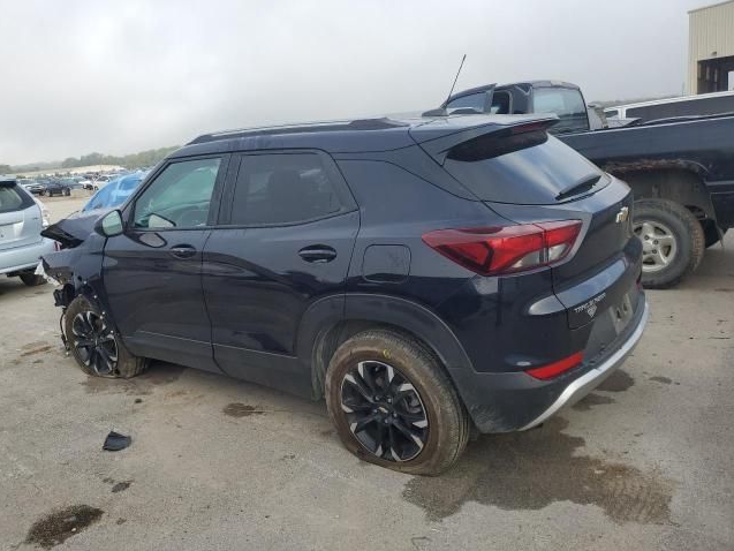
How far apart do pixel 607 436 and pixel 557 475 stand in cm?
52

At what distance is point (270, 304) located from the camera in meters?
3.44

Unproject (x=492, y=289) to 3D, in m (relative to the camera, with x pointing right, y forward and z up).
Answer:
(0.54, 2.70, -0.06)

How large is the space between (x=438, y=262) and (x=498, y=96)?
6224 mm

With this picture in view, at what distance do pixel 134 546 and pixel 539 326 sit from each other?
6.67 ft

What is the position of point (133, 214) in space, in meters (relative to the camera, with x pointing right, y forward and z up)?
(-1.58, 4.26, 0.41)

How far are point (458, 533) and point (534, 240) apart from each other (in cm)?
130

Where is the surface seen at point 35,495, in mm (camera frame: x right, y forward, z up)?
(-1729, 3286, -1143)

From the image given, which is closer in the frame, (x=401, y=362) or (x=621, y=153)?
(x=401, y=362)

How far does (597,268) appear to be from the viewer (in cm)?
303

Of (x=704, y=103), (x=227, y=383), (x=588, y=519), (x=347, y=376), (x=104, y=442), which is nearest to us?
(x=588, y=519)

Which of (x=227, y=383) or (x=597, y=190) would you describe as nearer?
(x=597, y=190)

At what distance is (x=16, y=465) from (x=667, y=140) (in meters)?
5.54

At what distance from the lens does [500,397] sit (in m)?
2.81

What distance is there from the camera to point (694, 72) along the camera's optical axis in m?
28.0

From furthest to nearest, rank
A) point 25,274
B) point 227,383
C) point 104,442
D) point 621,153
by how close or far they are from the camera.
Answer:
1. point 25,274
2. point 621,153
3. point 227,383
4. point 104,442

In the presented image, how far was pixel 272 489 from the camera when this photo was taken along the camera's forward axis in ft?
10.4

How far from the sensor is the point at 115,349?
4.71 metres

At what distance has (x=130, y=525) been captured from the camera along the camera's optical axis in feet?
9.72

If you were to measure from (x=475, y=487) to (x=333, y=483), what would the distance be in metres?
0.71

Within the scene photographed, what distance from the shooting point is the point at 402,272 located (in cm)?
288

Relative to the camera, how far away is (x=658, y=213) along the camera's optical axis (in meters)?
5.81

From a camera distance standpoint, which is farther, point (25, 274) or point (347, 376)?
point (25, 274)
